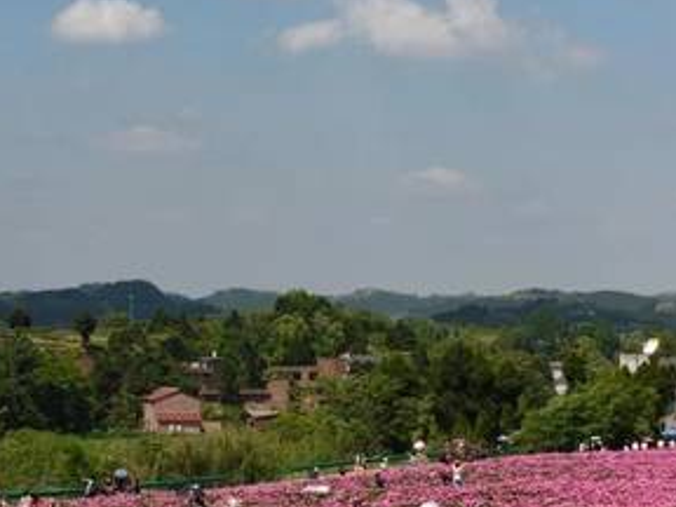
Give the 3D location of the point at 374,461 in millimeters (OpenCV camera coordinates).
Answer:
(1761, 10128, 62879)

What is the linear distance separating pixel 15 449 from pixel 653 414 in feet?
131

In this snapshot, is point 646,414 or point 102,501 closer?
point 102,501

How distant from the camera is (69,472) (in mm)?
57433

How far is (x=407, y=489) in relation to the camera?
130 feet

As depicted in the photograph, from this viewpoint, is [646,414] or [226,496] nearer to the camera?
[226,496]

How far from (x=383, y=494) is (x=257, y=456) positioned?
19.4 m

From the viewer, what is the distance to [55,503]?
130 ft

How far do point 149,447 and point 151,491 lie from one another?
51.5ft

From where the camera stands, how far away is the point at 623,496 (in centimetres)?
3324

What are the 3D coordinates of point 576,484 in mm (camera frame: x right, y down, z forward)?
(6813, 6658, 37479)

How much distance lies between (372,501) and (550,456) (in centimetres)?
1251

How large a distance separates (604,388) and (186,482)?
27691 millimetres

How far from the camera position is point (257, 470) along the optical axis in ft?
187

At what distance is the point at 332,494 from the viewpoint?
4000 centimetres

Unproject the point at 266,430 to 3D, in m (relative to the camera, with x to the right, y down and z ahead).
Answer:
(-4.08, 10.14, 73.48)

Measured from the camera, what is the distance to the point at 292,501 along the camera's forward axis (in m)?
38.9

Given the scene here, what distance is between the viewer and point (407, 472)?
46366mm

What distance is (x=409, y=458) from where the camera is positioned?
6373cm

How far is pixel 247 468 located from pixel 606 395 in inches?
895
